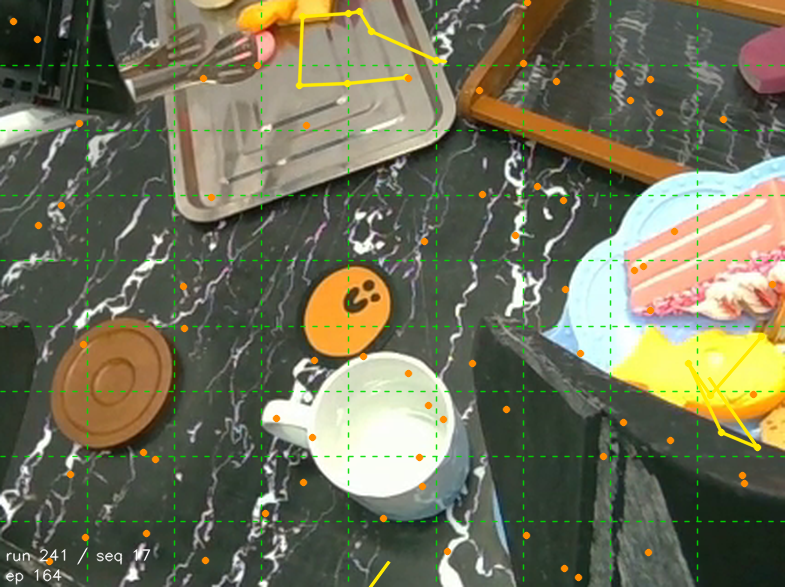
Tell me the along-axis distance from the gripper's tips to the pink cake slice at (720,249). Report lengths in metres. 0.107 m.
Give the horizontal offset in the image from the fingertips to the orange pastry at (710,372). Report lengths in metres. Right 0.166 m.
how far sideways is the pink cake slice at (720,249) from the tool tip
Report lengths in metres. Right 0.175 m.
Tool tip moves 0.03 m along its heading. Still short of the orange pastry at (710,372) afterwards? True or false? True.
